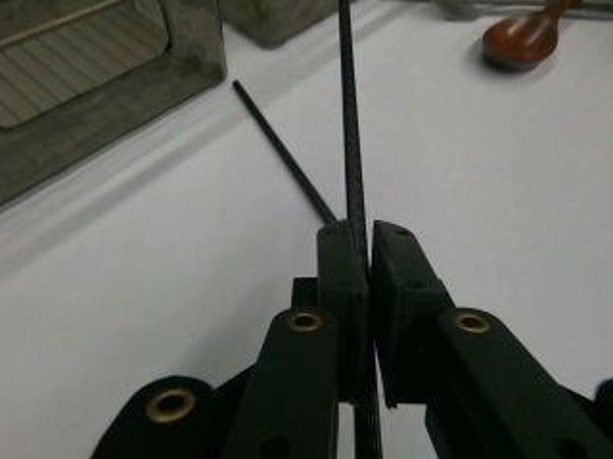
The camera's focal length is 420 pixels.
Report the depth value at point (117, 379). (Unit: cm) Estimated at 15 centimeters.
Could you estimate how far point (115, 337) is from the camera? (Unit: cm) 16 centimeters.
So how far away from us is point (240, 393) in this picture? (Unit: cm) It's roughly 7 centimeters from the lens.
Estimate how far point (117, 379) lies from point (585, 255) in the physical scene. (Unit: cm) I'd say 20 centimeters.
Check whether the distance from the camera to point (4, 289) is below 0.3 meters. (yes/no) yes
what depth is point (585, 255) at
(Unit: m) It's about 0.18 meters away.
